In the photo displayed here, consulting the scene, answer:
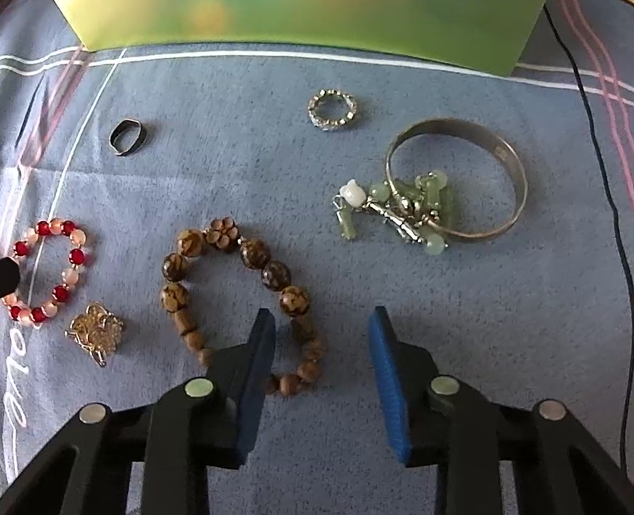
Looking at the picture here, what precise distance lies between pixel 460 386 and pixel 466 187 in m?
0.095

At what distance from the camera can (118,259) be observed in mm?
143

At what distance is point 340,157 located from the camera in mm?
150

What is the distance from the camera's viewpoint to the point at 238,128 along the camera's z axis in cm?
15.8

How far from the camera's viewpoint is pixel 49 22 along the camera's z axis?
0.212 metres

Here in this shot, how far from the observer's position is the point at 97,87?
0.579 feet

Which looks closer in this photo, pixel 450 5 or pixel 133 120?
pixel 450 5

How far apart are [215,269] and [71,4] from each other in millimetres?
190

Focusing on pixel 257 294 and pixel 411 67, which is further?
pixel 411 67

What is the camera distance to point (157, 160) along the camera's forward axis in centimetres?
15.6

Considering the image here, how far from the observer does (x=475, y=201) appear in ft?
0.463

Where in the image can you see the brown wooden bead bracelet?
(245, 304)

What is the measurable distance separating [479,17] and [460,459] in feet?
0.556

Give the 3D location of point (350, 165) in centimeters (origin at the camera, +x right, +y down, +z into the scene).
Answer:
(1.4, -3.9, 14.9)

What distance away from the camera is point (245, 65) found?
17.0 cm

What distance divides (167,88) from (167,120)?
2.3 centimetres

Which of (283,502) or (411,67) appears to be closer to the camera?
(283,502)

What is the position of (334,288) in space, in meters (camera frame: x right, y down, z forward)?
(0.006, 0.012, 0.135)
